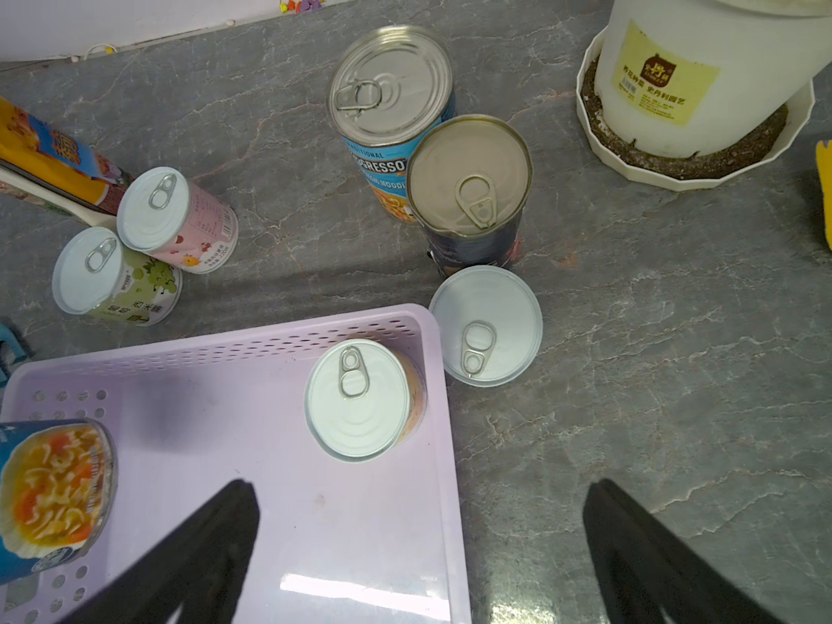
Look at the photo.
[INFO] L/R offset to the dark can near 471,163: Right 3.1 centimeters.
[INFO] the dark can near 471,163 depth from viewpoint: 20.7 centimeters.
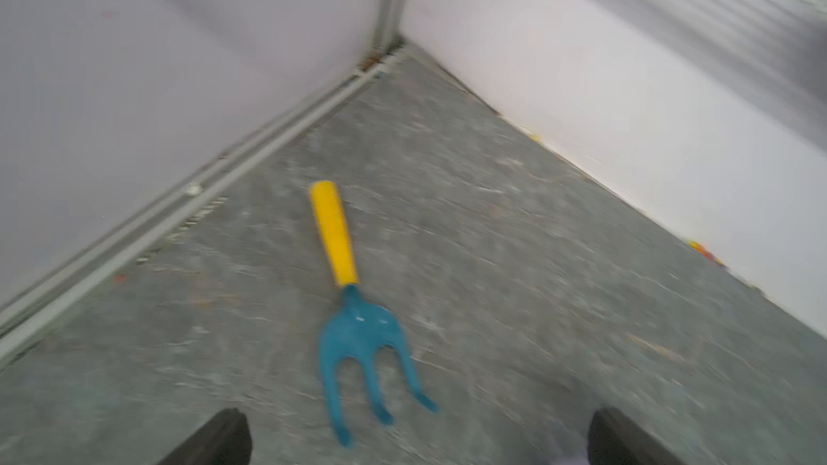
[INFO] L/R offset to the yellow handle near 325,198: Left 8.2 centimeters.
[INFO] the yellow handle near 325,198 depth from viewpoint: 33.7 centimeters.
